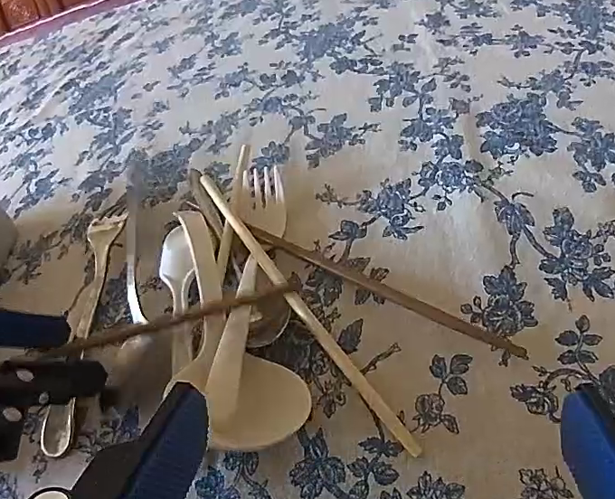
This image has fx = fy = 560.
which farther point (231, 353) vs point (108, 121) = point (108, 121)
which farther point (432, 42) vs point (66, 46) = point (66, 46)
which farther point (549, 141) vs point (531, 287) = point (549, 141)
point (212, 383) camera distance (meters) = 0.210
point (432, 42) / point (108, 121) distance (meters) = 0.276
